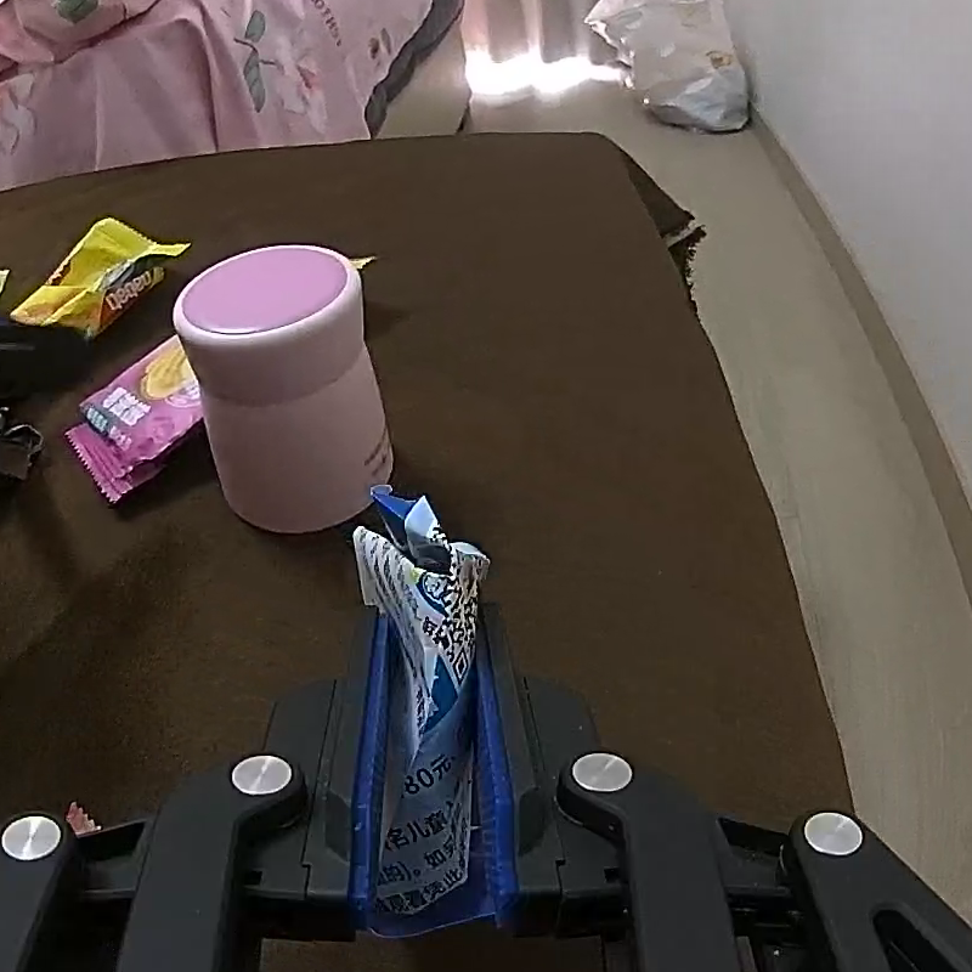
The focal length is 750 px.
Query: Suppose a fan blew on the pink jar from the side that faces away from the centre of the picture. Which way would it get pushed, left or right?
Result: right
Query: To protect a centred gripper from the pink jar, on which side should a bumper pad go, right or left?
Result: left
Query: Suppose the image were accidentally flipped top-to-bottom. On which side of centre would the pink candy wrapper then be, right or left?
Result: left
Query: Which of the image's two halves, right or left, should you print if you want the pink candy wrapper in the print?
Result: left
